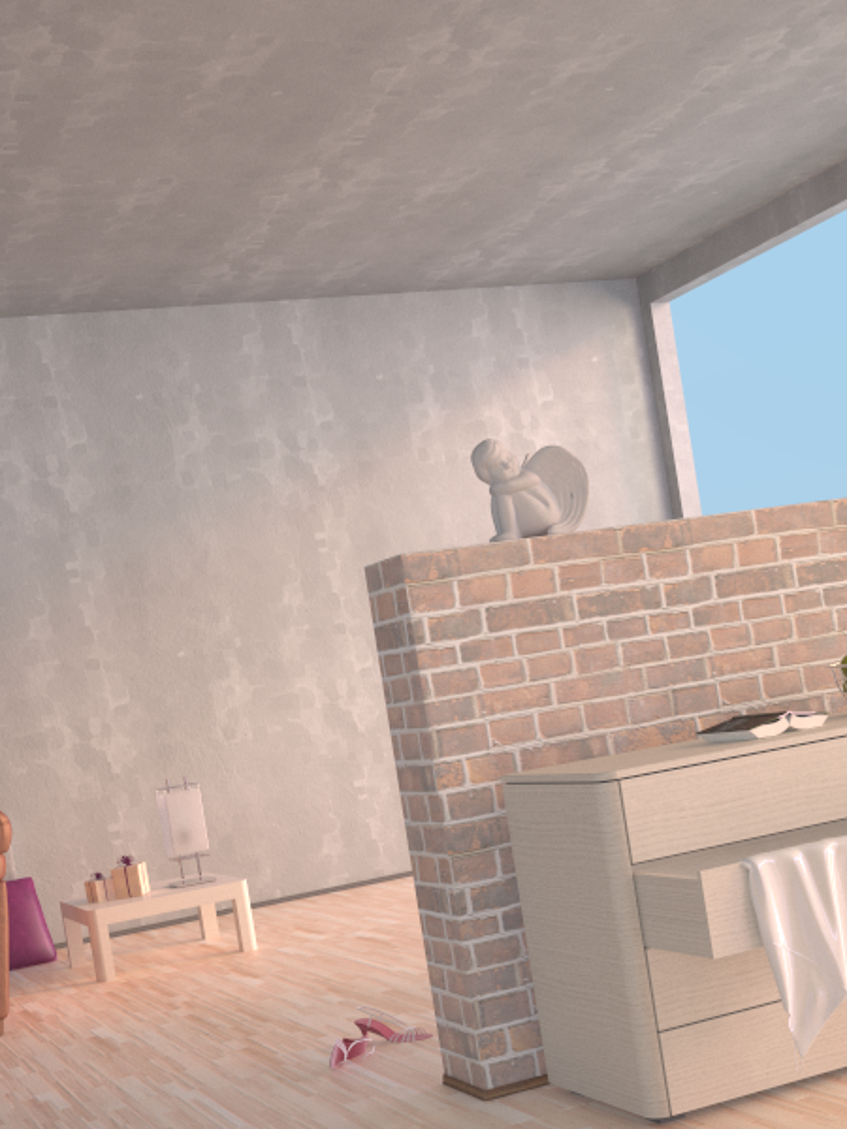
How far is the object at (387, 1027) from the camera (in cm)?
386.5
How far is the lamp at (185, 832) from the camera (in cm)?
581.1
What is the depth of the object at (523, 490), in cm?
338.4
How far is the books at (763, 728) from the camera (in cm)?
313.1
